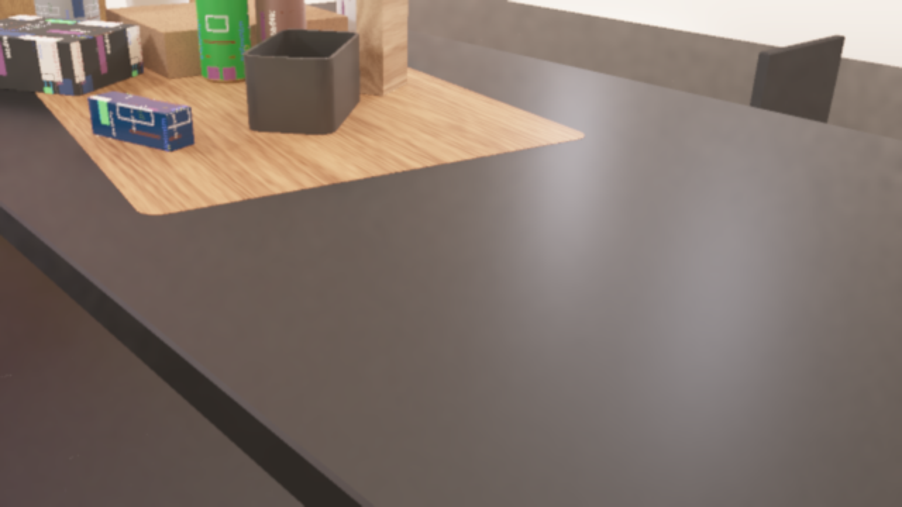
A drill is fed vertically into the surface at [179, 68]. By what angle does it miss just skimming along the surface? 0°
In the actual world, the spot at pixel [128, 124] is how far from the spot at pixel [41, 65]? 8.1 inches
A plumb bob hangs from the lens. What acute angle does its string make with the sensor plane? 24°
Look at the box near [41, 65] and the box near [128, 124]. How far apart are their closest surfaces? 4.9 inches
